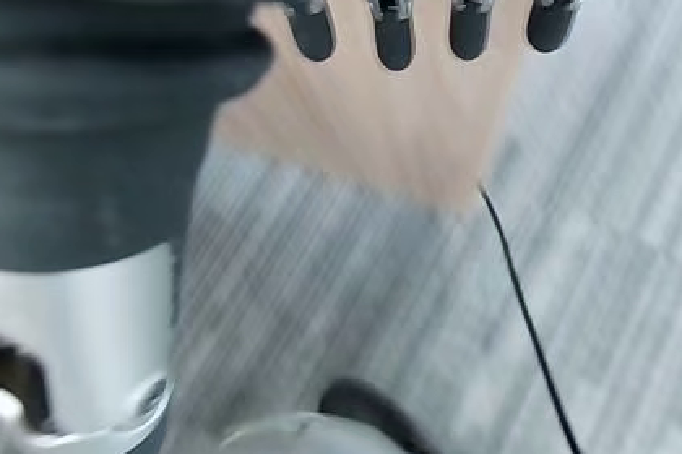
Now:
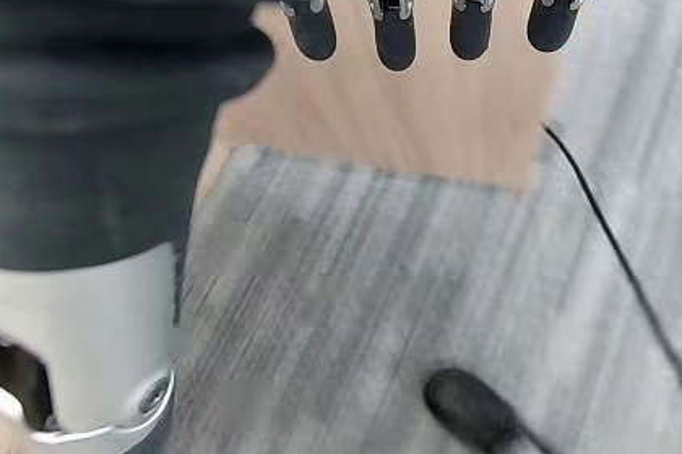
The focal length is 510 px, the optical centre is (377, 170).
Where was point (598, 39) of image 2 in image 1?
[574, 52]
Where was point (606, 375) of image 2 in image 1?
[521, 420]
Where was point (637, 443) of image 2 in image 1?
out of view
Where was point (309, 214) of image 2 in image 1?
[226, 212]
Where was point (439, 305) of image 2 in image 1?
[359, 329]
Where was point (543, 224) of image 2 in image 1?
[482, 253]
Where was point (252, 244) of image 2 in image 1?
hidden
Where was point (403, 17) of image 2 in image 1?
on the gripper
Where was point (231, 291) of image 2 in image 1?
hidden
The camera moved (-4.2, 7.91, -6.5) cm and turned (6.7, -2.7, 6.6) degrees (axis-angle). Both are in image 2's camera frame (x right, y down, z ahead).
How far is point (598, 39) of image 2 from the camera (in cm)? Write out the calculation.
In image 1: (574, 52)
Lens distortion: small
Without the rotation = (574, 52) rotated by (-6.7, 2.7, -6.6) degrees = (586, 89)
Disparity in y = 89 - 39 = 50 px
Pixels from centre = 89 - 170 = -81 px
Depth = (focal length × move down - pixels from centre × move ahead) / disparity = (510 × 7.91 - (-81) × (-6.5)) / 50 = (4034.1 - 526.5) / 50 = 3507.6 / 50 = 70.2 cm
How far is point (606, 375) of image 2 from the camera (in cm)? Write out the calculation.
In image 1: (521, 420)
Lens distortion: small
Without the rotation = (521, 420) rotated by (-6.7, 2.7, -6.6) degrees = (592, 482)
Disparity in y = 482 - 375 = 107 px
Pixels from centre = 482 - 170 = 312 px
Depth = (focal length × move down - pixels from centre × move ahead) / disparity = (510 × 7.91 - 312 × (-6.5)) / 107 = (4034.1 - (-2028)) / 107 = 6062.1 / 107 = 56.7 cm
